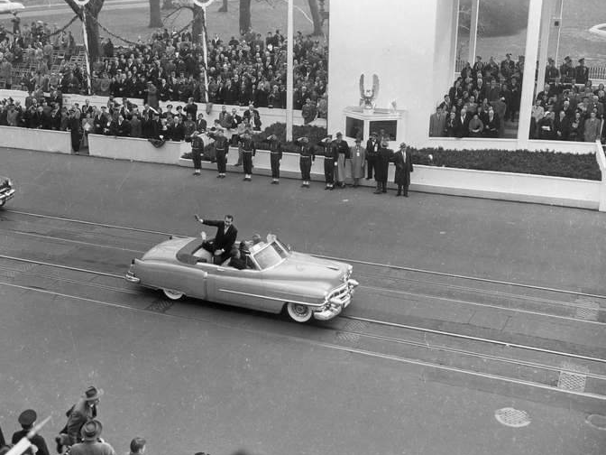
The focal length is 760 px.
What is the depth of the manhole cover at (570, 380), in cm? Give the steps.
Edge pixels: (558, 380), (585, 384)
Real span: about 38.2 cm
Apparent span = sqrt((585 - 558)^2 + (384 - 380)^2) = 27 px
Distance = focal length * real span / apparent span = 760 * 38.2 / 27 = 1075.3 cm
